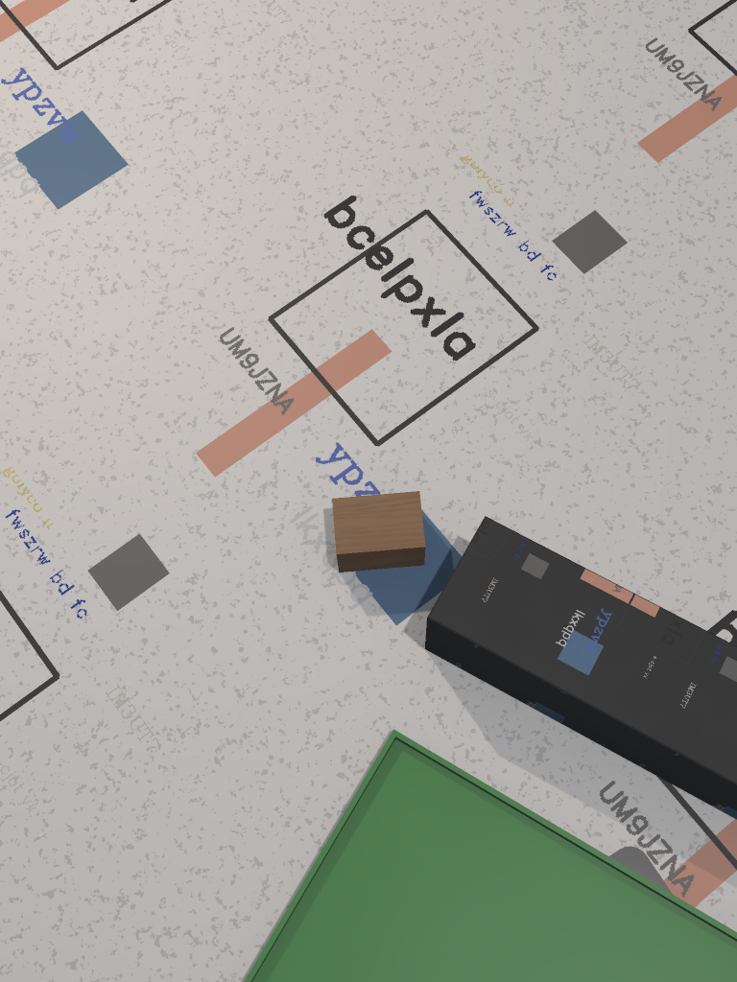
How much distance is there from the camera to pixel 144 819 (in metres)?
0.71

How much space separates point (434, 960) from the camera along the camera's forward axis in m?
0.68

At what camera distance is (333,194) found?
854 millimetres

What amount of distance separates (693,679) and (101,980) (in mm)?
346

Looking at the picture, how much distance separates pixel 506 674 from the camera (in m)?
0.69

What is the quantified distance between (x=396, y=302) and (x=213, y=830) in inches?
13.41

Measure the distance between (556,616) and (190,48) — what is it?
0.48m

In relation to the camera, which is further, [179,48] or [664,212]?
[179,48]

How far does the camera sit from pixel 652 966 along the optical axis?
67.6 centimetres

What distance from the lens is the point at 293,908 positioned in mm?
684

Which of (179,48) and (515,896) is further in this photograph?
(179,48)

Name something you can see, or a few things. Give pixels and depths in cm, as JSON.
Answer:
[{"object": "block", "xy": [379, 531], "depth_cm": 73.3}]

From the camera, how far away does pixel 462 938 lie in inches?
26.91

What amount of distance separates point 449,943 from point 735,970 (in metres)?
0.15

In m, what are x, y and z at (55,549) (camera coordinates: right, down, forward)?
(-0.185, 0.035, 0.770)

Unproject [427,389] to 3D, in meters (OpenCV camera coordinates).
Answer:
(0.036, -0.062, 0.801)

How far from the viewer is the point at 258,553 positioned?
2.512 feet

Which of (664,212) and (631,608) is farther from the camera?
(664,212)
